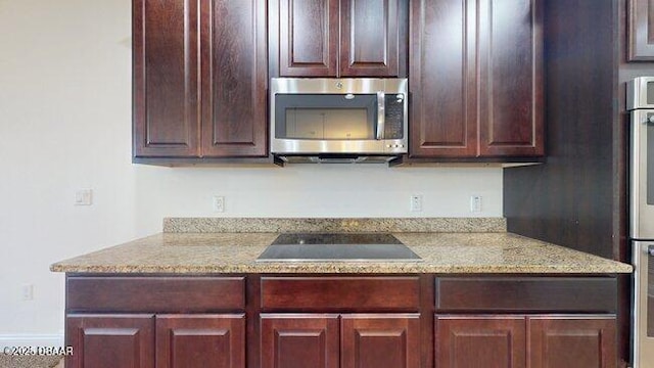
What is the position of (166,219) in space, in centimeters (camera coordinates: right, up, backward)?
(-100, -22, -217)

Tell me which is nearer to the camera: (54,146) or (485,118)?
(485,118)

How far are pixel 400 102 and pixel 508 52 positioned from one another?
1.99ft

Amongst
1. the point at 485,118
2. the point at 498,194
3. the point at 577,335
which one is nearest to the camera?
the point at 577,335

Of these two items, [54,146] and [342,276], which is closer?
[342,276]

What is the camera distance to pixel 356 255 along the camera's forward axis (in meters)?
1.53

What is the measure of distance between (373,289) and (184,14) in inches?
63.0

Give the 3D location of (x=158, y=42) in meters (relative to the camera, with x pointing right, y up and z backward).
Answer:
(-0.85, 0.71, -1.76)

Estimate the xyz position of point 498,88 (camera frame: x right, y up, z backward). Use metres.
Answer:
(0.86, 0.48, -1.76)

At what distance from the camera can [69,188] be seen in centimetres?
227

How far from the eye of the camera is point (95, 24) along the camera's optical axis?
2.27 m

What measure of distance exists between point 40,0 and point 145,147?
148 cm

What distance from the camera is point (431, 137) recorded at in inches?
69.5

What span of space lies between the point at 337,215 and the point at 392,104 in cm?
79

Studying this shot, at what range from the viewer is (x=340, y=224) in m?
2.16

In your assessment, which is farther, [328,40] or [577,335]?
[328,40]

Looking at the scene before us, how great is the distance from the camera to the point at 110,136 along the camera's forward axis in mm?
2260

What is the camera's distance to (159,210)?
2213 millimetres

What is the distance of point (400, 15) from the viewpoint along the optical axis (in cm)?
176

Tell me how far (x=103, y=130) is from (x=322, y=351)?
1953 mm

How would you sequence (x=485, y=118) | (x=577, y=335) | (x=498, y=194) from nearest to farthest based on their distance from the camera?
(x=577, y=335)
(x=485, y=118)
(x=498, y=194)

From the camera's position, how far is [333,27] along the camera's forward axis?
1761 mm

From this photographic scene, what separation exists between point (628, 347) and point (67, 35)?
3389mm
